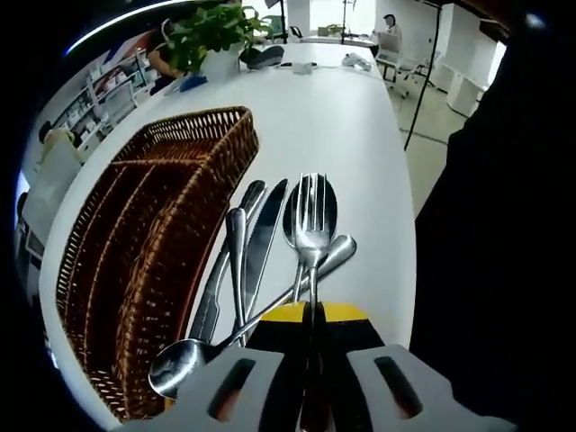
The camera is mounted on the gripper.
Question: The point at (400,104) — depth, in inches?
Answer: 70.9

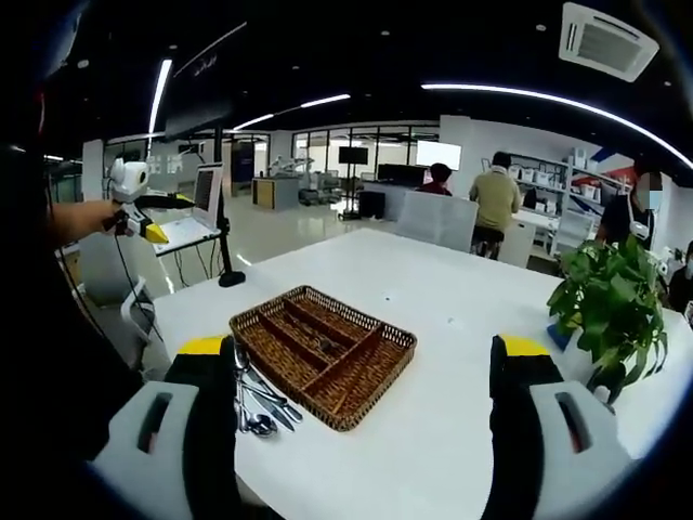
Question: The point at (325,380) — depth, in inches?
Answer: 14.2

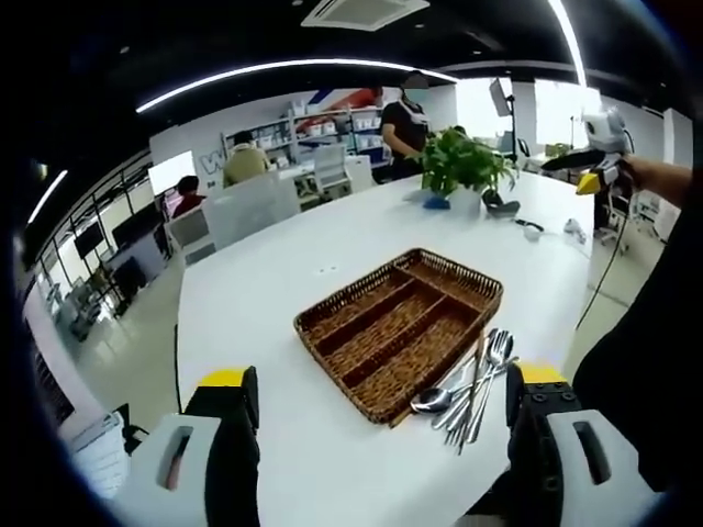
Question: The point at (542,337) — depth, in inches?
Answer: 13.6

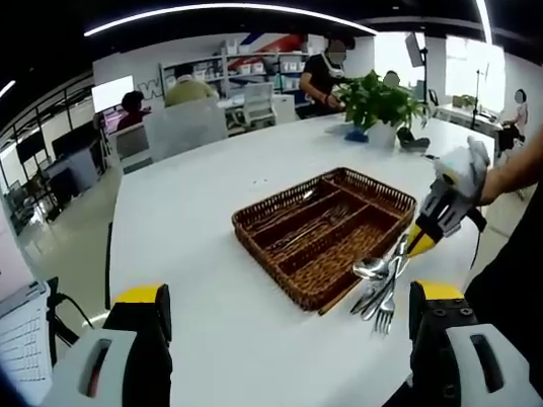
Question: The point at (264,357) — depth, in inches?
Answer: 9.5

